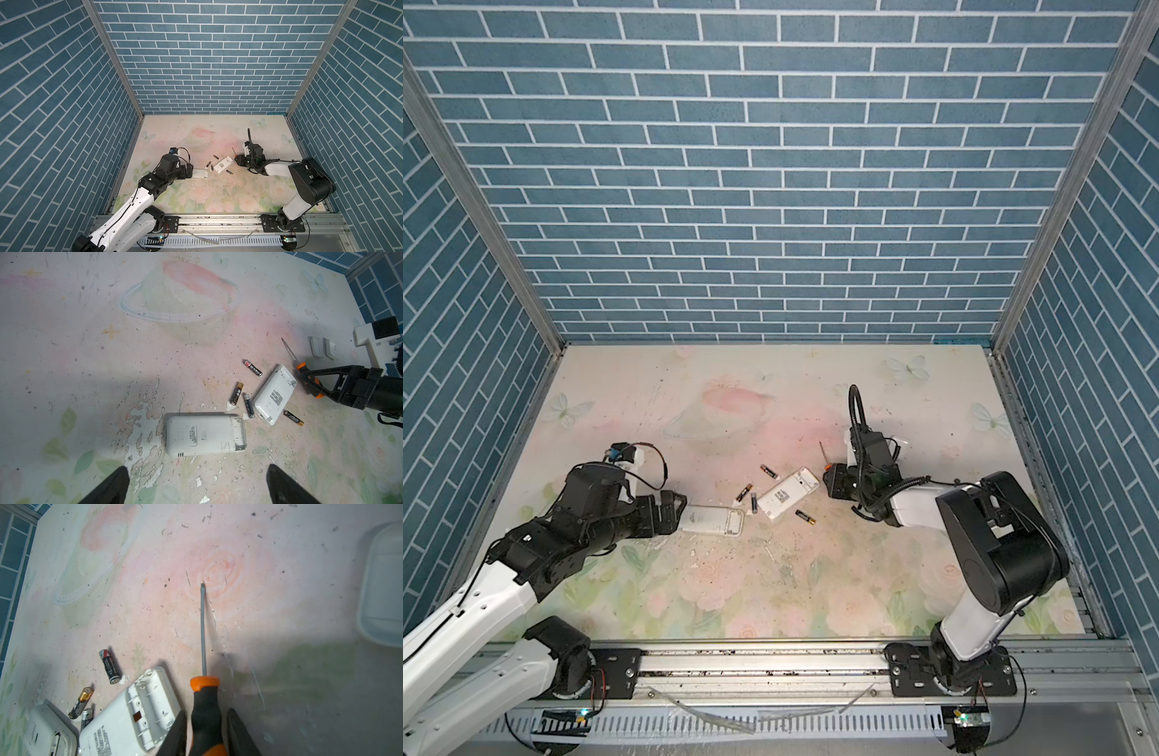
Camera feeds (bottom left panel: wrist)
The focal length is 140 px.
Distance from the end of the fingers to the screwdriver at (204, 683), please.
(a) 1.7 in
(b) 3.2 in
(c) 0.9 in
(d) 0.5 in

(c)

